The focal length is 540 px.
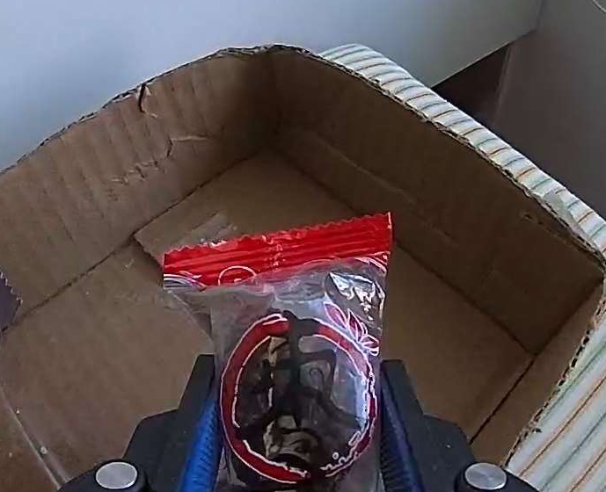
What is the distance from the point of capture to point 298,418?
0.308ft

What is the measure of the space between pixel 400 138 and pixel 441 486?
0.133 metres

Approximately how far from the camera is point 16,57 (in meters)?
0.215

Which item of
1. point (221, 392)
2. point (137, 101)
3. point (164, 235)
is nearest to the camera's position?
point (221, 392)

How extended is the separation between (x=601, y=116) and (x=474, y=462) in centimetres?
56.6

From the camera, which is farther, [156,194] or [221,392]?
[156,194]

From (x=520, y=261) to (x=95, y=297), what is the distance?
0.158 meters

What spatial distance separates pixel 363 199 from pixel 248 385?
0.133 meters

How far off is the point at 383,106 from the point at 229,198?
0.080 meters

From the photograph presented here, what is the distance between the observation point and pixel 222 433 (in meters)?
0.096

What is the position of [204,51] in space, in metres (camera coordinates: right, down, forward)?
(-0.056, -0.112, 0.291)

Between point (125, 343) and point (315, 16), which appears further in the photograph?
point (315, 16)

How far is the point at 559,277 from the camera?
157mm

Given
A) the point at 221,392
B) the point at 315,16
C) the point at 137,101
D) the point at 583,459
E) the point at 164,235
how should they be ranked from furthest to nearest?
the point at 315,16
the point at 164,235
the point at 137,101
the point at 583,459
the point at 221,392

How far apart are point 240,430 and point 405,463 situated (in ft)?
0.101

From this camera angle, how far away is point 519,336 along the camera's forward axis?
7.39 inches

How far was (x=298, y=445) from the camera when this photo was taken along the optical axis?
3.64 inches

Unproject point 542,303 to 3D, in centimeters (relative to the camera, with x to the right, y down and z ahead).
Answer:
(8.1, 2.0, 16.9)

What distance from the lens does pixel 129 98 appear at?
19.0 centimetres

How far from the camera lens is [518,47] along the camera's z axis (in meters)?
0.574

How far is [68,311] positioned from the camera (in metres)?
0.197

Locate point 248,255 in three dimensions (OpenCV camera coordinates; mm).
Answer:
(-12, 2, 114)
